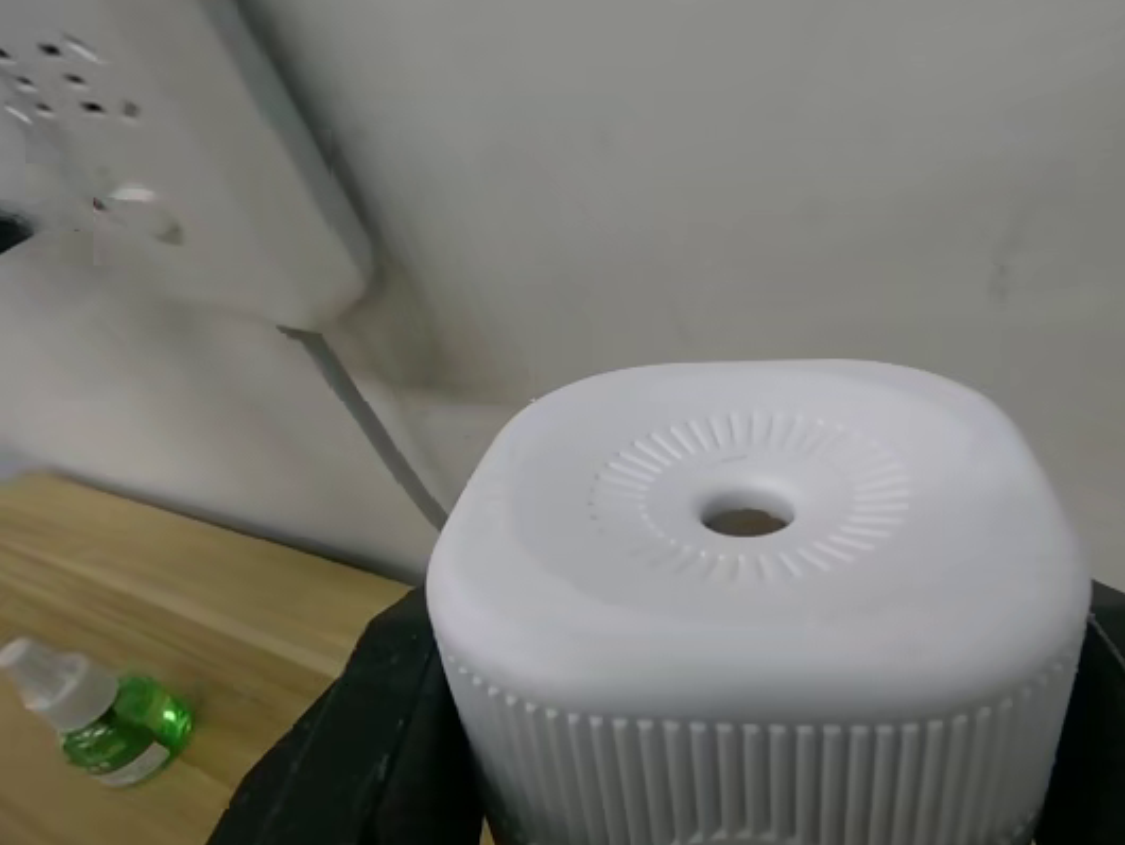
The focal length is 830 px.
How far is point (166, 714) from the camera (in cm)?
35.2
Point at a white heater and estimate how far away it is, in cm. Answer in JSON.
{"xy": [756, 674], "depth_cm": 5.8}
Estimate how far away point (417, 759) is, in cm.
6.5
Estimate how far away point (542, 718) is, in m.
0.061
